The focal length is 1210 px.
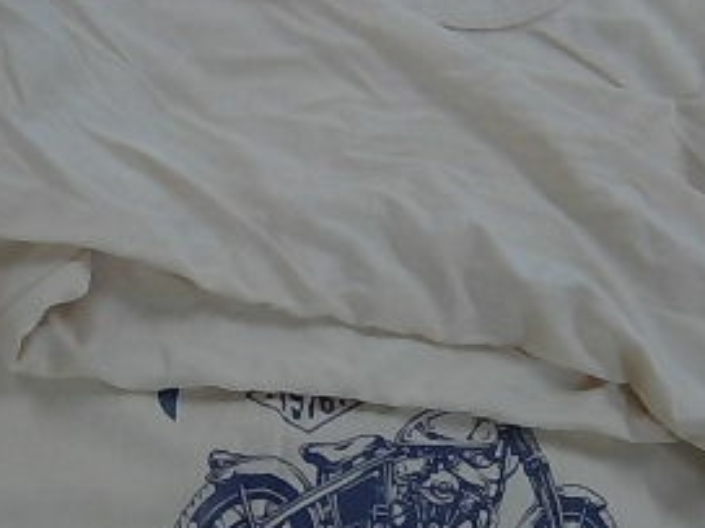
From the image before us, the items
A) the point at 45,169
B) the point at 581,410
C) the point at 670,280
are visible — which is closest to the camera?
the point at 45,169

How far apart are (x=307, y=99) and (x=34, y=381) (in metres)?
0.133

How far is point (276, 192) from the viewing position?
37.3 cm

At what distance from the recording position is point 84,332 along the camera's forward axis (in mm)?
322

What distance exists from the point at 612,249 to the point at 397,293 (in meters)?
0.104

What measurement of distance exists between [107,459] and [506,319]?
15.2cm

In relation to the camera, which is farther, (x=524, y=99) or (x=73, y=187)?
(x=524, y=99)

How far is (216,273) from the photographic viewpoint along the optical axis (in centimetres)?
34.9

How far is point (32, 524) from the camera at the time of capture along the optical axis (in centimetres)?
30.5

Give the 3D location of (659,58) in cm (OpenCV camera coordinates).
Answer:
(12.2, -8.1, 50.2)

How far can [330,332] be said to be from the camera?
14.65 inches

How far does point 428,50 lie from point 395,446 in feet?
0.456

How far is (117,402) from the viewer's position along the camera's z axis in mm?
328

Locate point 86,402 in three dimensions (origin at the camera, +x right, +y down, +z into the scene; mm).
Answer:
(-72, 37, 323)

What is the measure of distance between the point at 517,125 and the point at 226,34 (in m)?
0.116

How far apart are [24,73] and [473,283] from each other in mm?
160

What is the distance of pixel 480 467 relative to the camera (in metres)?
0.396

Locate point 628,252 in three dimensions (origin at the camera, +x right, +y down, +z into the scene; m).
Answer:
(0.101, -0.004, 0.453)

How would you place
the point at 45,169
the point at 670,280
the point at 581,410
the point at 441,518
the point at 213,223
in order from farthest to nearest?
the point at 670,280 → the point at 581,410 → the point at 441,518 → the point at 213,223 → the point at 45,169

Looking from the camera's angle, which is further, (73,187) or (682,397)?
(682,397)

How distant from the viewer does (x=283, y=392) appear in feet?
1.172

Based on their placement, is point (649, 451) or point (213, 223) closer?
point (213, 223)

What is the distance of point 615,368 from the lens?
16.89 inches
